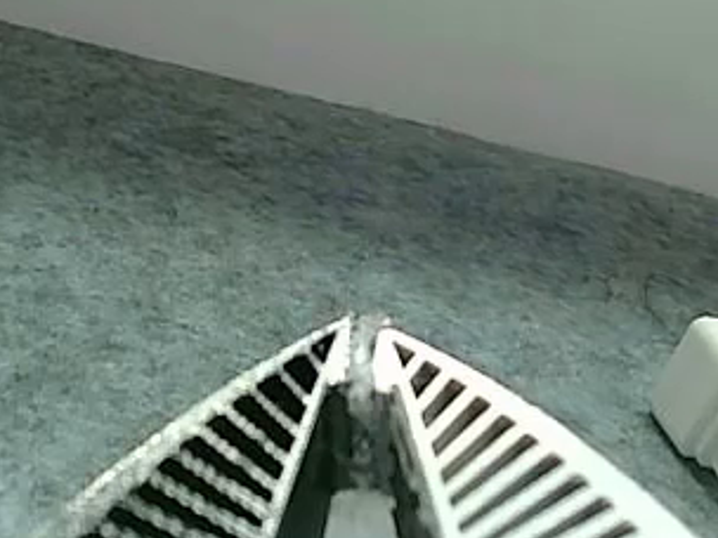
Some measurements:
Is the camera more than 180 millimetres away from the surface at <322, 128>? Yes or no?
Yes

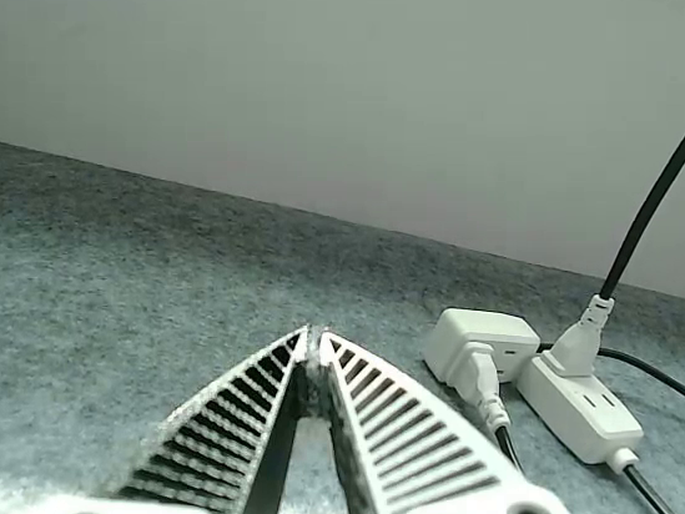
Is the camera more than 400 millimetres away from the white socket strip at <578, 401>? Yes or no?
No

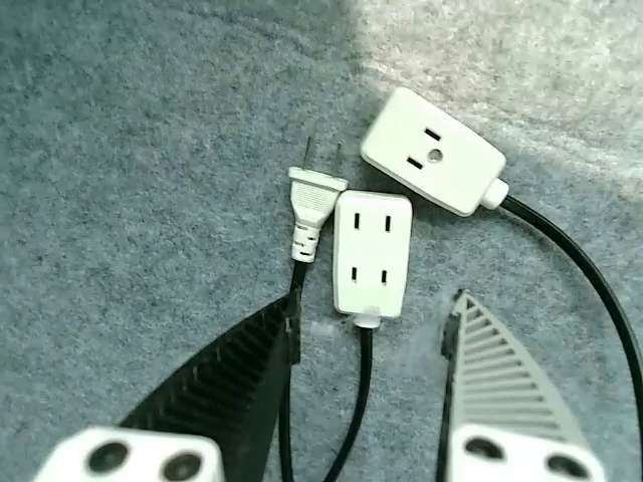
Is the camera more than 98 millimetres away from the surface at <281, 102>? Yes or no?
Yes

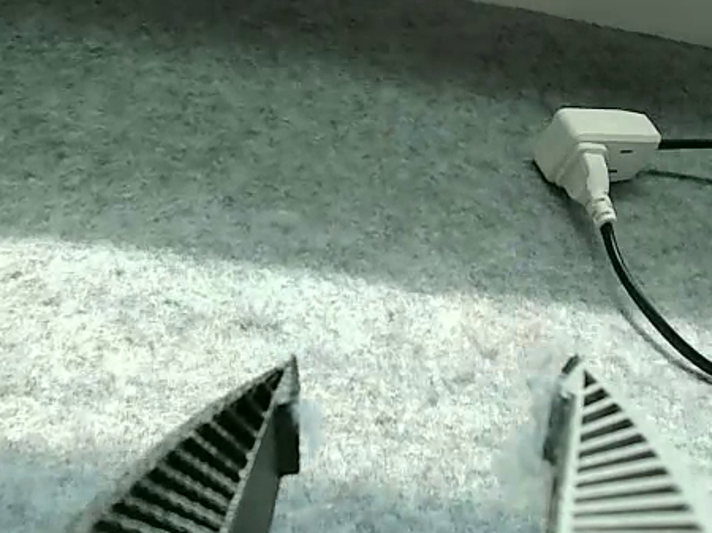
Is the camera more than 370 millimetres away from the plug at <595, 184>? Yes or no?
No

